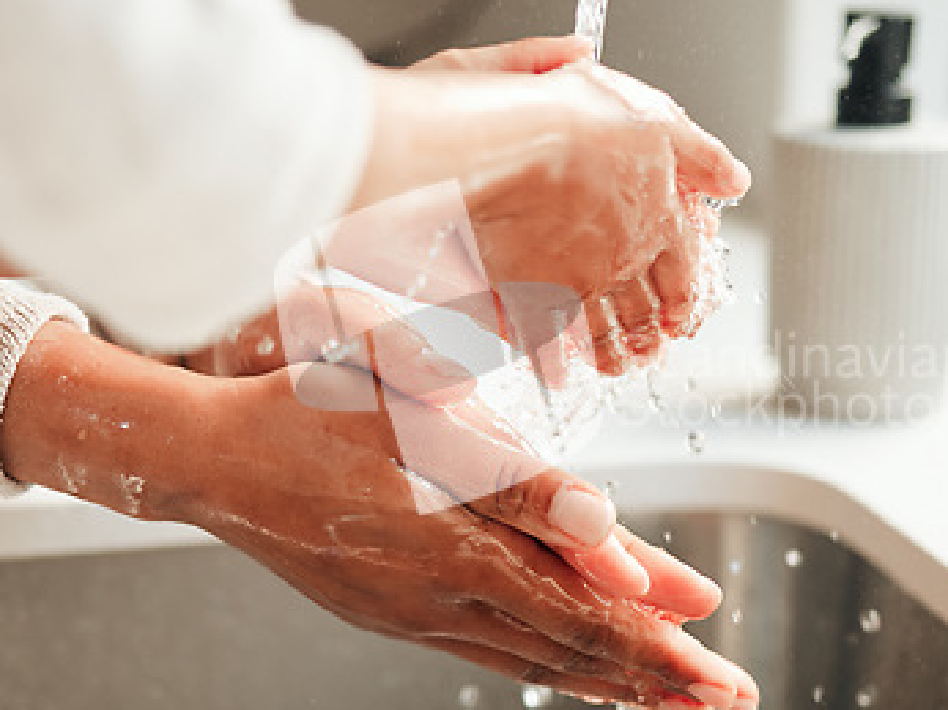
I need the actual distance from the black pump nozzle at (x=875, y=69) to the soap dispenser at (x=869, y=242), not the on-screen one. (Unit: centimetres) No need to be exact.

roughly 7 centimetres

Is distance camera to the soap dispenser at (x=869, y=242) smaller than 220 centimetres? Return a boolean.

true

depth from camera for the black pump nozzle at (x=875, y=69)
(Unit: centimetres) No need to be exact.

roughly 101 centimetres

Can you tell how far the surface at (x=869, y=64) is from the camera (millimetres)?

roughly 1011 millimetres

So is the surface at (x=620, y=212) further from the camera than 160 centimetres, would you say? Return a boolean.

false

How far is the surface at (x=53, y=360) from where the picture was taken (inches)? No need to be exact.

roughly 34 inches

